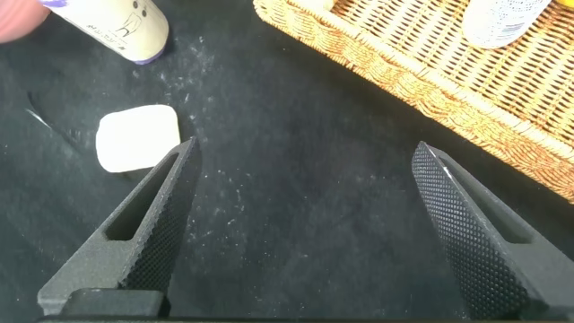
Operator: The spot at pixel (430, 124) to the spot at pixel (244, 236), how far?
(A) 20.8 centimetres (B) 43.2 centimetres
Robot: (A) 20.8 centimetres
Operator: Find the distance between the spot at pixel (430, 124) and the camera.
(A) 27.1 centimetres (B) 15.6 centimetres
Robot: (A) 27.1 centimetres
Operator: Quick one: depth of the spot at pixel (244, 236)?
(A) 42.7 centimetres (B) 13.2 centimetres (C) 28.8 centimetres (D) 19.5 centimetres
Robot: (C) 28.8 centimetres
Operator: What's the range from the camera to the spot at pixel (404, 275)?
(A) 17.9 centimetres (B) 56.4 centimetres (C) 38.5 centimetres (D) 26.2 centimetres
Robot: (D) 26.2 centimetres
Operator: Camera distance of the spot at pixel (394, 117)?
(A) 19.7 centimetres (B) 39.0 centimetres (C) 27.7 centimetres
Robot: (C) 27.7 centimetres
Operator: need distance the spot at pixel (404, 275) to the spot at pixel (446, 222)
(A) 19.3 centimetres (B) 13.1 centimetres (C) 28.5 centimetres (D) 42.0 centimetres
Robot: (A) 19.3 centimetres
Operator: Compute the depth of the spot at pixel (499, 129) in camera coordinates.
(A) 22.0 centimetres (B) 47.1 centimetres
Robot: (A) 22.0 centimetres
